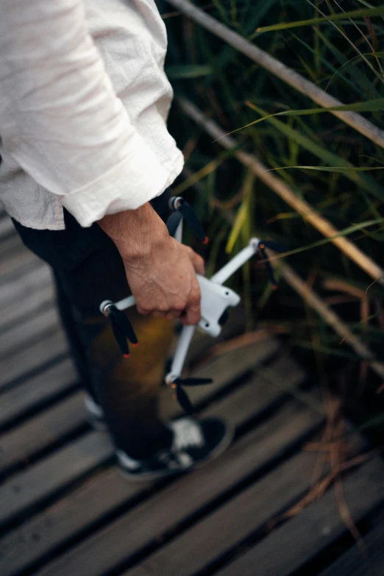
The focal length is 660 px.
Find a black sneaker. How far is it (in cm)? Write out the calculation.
Location: (181, 449)
Endpoints: (123, 474), (231, 427)
Apparent span = √((231 − 123)² + (474 − 427)²) = 118 px
True span ≈ 28.0 cm
Depth = focal length × true span / apparent span = 660 × 28.0 / 118 = 156.6 cm
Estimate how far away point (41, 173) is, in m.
0.966
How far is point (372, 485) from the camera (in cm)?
151.5
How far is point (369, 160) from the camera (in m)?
1.368
